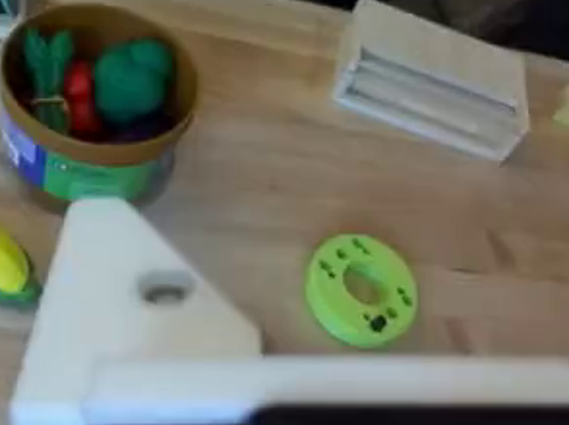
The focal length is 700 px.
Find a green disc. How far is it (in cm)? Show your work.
Pixel: (362, 296)
Endpoints: (306, 290), (415, 290)
Apparent size = 415 - 306 = 109 px
True size ~ 8.7 cm
Distance from the camera = focal length * true size / apparent size = 700 * 8.7 / 109 = 55.9 cm
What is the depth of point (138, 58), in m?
0.512
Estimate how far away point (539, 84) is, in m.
0.811
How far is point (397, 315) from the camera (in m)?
0.526
